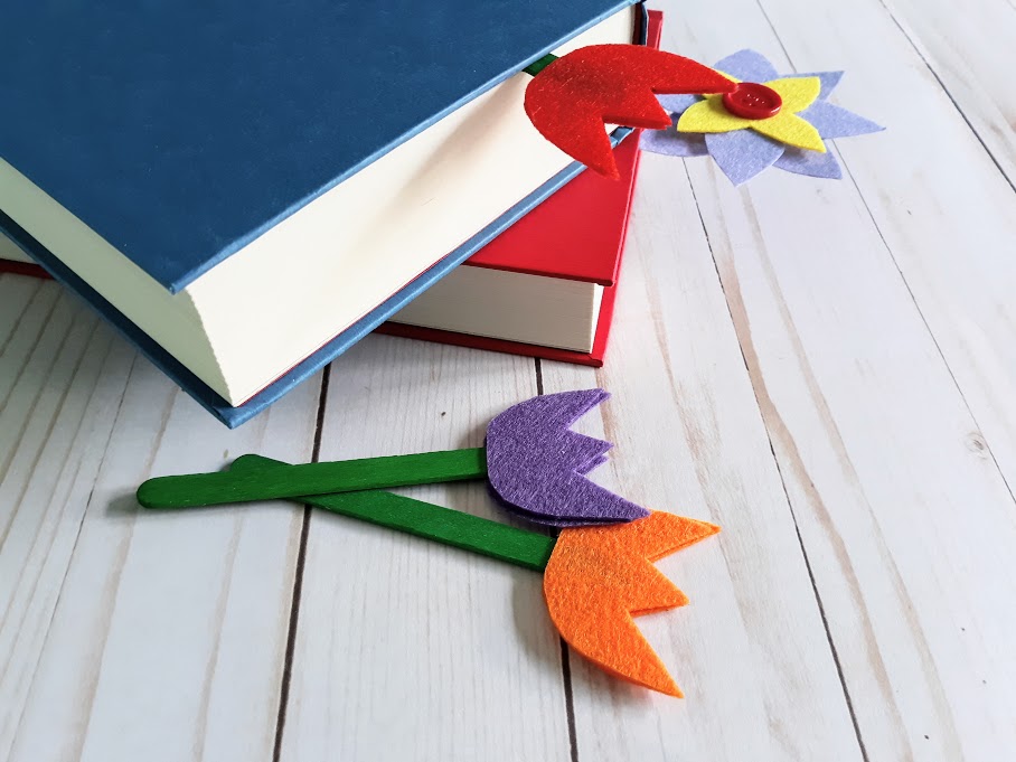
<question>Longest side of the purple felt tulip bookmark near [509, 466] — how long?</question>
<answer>0.133 metres</answer>
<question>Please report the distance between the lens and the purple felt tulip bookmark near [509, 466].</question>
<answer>0.445 metres</answer>
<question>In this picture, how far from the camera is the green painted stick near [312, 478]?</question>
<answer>0.444 metres</answer>
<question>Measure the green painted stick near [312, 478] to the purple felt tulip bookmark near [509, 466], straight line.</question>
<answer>0.056 metres</answer>
